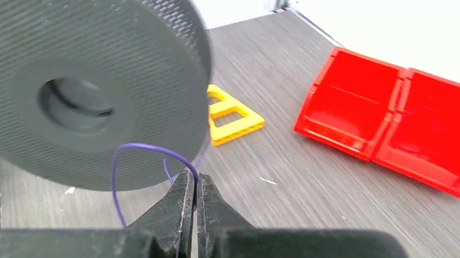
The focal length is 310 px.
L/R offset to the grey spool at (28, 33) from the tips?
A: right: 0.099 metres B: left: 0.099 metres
B
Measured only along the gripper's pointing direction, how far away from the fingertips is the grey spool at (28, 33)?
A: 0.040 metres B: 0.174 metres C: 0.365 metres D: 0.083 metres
D
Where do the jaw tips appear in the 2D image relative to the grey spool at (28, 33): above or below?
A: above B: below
B
